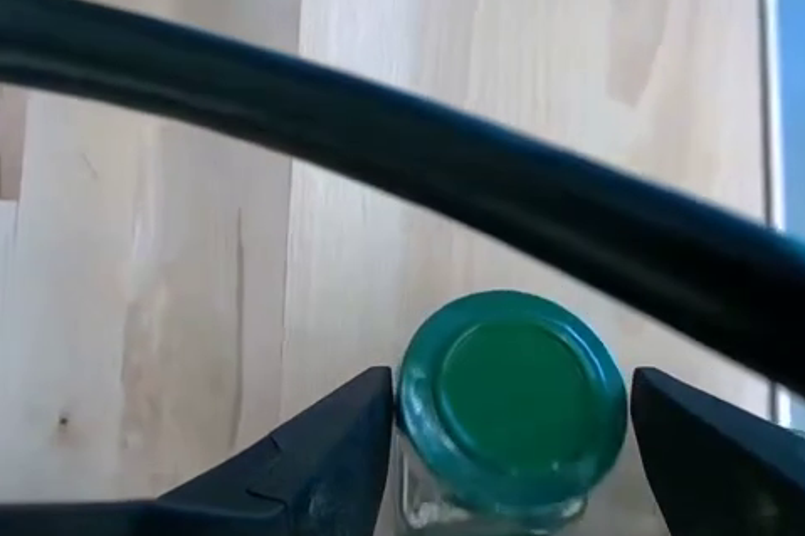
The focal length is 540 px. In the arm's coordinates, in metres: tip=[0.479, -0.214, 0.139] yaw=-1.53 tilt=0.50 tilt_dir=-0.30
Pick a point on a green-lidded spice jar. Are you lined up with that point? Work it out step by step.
Green-lidded spice jar: at (511, 397)
Spot straight below the gripper: (514, 388)
Error right in the picture: about -0.002 m
Error up in the picture: about -0.001 m
Picture right, in the arm's axes = (cos(yaw), sin(yaw)) = (cos(-1.53), sin(-1.53)) = (0.041, -0.999)
Picture up, in the arm's axes = (-sin(yaw), cos(yaw)) = (0.999, 0.041)
Move = error right * picture right + error up * picture up = -0.002 * (0.041, -0.999) + (-0.001) * (0.999, 0.041) = (-0.001, 0.002) m
Target = tip + move = (0.479, -0.214) + (-0.001, 0.002) = (0.478, -0.212) m
Length of the move = sqrt((-0.001)^2 + 0.002^2) = 0.002 m
Lined up (within 0.02 m)? 0.002 < 0.02, so yes
